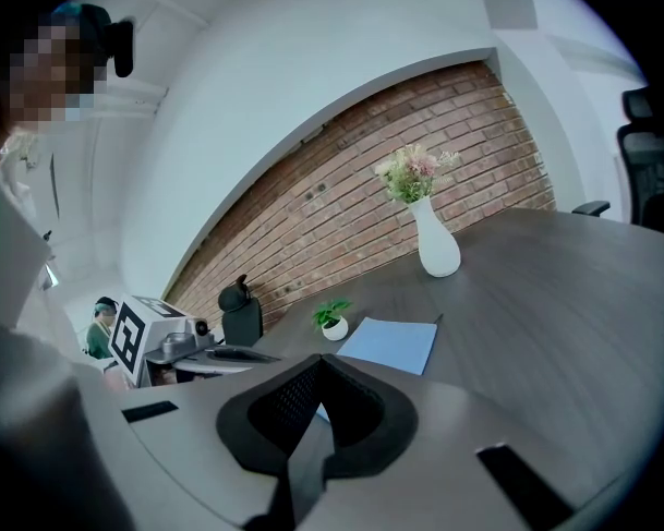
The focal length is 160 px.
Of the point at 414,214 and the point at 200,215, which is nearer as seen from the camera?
the point at 414,214

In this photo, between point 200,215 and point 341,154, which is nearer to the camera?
point 341,154

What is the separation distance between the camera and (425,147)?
1.779 feet

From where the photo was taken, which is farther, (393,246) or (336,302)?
(393,246)

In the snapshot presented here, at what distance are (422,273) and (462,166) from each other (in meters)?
0.51

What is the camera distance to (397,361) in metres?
0.22

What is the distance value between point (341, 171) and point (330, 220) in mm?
220

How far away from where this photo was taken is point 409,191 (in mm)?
329

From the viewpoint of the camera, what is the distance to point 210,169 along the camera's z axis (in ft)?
2.20

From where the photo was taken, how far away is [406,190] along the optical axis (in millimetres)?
334

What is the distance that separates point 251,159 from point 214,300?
1.11 metres

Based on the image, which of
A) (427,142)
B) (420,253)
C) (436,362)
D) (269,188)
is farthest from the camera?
(269,188)

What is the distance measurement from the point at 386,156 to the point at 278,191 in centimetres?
51.7

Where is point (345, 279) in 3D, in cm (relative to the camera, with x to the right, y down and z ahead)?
(6.4, 6.9, 79.4)

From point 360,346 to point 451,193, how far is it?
67.9cm

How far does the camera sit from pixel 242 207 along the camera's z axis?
83.6 cm

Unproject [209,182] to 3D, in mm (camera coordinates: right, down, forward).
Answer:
(-634, -445, 695)

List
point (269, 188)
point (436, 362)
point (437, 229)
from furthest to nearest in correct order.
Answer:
point (269, 188) → point (437, 229) → point (436, 362)

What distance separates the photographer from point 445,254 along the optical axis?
356mm

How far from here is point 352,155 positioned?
24.73 inches

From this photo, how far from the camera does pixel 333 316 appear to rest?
0.36 meters

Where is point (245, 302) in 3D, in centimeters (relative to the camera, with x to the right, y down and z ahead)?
(-44.0, 18.7, 76.8)

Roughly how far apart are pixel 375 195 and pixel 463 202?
0.37 metres
